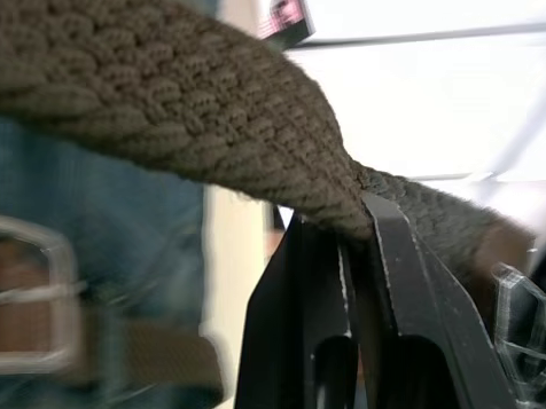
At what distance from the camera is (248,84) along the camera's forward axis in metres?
0.064

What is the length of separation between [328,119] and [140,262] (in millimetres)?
186

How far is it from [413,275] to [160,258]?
8.47 inches

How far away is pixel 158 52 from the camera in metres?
0.060

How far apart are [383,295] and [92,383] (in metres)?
0.150

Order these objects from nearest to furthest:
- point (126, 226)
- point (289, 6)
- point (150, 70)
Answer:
point (150, 70)
point (126, 226)
point (289, 6)

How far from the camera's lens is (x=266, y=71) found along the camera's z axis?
0.219 ft

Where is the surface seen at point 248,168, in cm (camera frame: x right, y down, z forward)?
(-0.3, -0.5, 6.2)

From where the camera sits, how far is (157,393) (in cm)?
22.3

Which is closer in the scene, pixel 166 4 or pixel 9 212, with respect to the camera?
pixel 166 4

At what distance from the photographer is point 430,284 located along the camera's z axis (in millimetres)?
66

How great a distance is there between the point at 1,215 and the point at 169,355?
0.396ft

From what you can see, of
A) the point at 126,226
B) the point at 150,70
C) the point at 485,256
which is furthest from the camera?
the point at 126,226

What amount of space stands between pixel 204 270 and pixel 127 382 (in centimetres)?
13.6

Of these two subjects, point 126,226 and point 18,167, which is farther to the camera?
point 126,226

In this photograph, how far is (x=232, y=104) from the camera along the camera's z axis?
62 mm

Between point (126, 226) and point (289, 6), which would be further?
point (289, 6)

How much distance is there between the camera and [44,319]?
0.494 ft

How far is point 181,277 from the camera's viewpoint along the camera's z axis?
29.2 centimetres

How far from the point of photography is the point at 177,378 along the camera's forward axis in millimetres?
240

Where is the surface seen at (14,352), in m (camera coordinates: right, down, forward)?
(-0.075, 0.043, 0.140)

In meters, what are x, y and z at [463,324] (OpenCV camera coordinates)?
(0.026, 0.017, 0.062)

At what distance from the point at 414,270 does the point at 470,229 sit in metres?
0.073
